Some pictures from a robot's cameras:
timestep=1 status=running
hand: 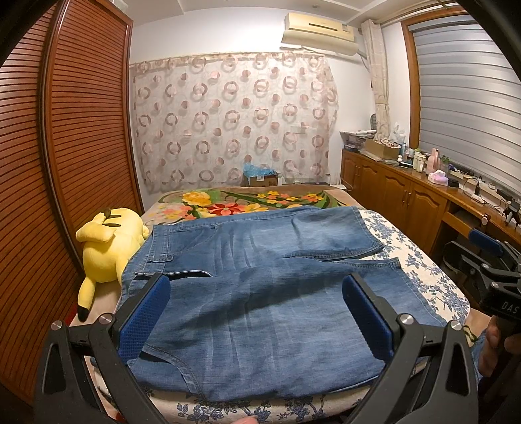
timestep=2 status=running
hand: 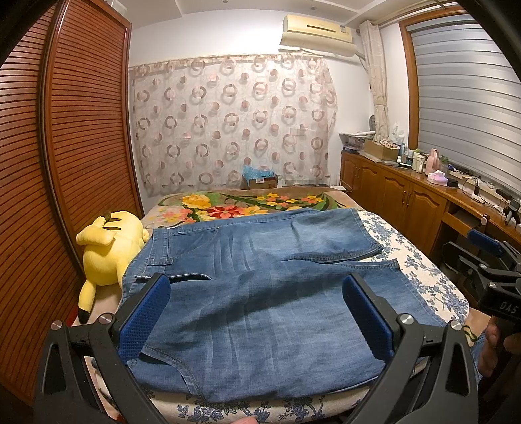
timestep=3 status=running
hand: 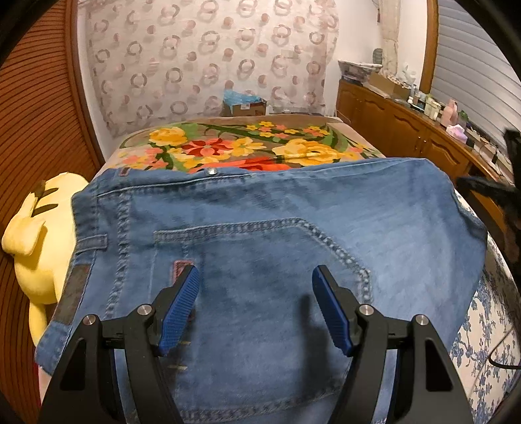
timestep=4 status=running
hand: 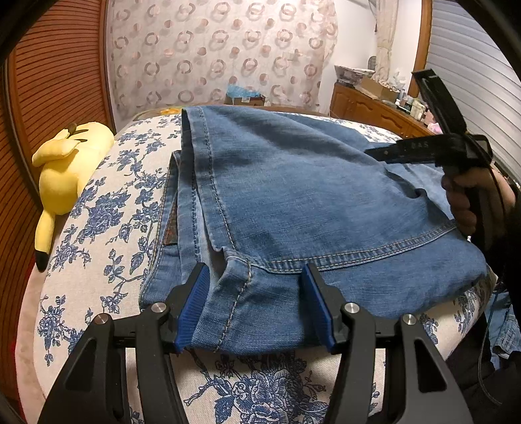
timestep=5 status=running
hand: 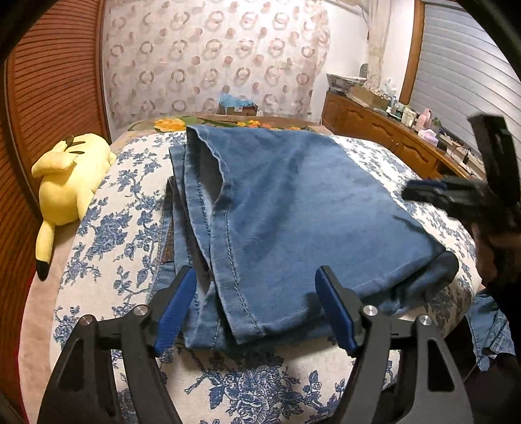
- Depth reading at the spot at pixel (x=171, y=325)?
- 2.8 inches
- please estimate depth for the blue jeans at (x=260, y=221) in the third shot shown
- 7.0 inches
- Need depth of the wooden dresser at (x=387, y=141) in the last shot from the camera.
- 53.0 inches
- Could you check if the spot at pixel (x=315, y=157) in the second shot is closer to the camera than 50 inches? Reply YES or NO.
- NO
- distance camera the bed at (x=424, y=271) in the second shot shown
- 13.1 inches
